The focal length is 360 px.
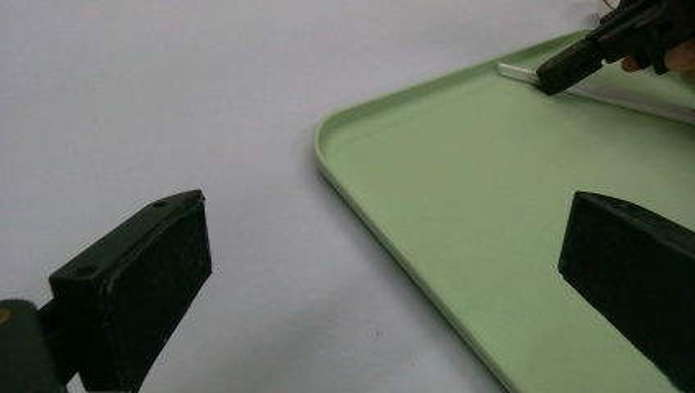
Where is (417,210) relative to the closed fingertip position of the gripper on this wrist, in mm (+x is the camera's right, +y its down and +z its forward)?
(28, 0, 81)

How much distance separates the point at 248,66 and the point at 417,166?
0.142 m

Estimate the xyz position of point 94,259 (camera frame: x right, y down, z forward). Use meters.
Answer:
(-0.041, 0.010, 0.058)

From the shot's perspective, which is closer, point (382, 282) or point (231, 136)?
point (382, 282)

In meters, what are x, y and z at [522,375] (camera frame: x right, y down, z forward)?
(0.073, 0.075, 0.149)

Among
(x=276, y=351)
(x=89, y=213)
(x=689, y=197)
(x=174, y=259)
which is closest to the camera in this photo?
(x=174, y=259)

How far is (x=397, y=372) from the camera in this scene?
0.472 ft

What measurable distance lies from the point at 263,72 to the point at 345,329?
0.187 m

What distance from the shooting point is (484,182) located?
0.216m

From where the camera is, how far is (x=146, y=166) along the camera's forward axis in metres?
0.186

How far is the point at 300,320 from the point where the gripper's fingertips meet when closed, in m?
0.065

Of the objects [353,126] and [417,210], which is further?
[353,126]

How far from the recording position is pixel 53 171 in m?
0.175

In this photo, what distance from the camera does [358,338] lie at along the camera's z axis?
0.491 ft

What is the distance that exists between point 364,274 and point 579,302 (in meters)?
0.108

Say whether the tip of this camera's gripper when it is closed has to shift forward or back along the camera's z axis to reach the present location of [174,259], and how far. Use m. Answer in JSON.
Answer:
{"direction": "back", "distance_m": 0.043}

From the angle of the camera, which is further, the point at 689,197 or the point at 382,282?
the point at 689,197

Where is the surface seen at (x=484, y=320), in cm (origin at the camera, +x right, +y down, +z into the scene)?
(6.2, 5.6, 16.1)

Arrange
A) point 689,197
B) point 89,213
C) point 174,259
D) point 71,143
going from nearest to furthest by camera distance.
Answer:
point 174,259 → point 89,213 → point 71,143 → point 689,197

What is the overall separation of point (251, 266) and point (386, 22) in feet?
0.885

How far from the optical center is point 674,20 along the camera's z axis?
0.770ft

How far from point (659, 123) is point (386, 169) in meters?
0.254

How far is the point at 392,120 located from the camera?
0.237 meters

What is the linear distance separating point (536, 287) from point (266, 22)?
0.914 feet

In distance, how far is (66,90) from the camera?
0.211 metres

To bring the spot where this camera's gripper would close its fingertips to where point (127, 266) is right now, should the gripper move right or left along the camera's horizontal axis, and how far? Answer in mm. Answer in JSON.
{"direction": "left", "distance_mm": 45}

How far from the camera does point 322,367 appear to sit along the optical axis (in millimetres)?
140
